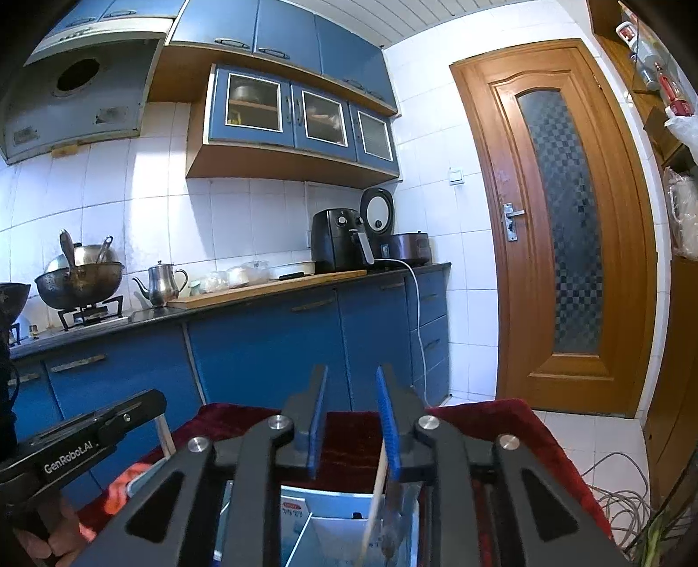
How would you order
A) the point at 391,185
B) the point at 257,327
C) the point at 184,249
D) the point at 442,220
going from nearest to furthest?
the point at 257,327 < the point at 184,249 < the point at 442,220 < the point at 391,185

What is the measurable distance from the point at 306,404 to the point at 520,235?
129.0cm

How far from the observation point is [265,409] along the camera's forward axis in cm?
43.5

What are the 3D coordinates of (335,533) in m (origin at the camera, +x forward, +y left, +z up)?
(0.112, 0.009, -0.153)

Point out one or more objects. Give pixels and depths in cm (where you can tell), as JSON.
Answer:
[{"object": "metal utensil", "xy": [394, 508], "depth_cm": 10.1}, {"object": "pale wooden chopstick", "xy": [376, 495]}, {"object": "wooden door", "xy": [560, 227], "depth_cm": 91.4}, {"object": "air fryer", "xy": [337, 240], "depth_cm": 111.5}, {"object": "holder", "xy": [341, 512], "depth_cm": 11.9}]

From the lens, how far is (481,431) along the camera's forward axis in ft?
0.955

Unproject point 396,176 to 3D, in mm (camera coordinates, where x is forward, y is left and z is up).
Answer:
(1468, -276, 625)

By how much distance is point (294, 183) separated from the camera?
52.64 inches

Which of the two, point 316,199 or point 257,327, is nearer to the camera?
point 257,327

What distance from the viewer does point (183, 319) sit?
51.5 cm

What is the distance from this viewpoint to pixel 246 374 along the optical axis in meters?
0.615

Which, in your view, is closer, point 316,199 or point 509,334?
point 509,334

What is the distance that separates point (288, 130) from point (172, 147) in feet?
1.745

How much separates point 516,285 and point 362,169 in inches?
37.31

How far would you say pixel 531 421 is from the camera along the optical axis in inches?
10.77

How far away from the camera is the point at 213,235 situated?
3.424 ft

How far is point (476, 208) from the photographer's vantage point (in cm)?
121.6

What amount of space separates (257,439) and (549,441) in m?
0.344
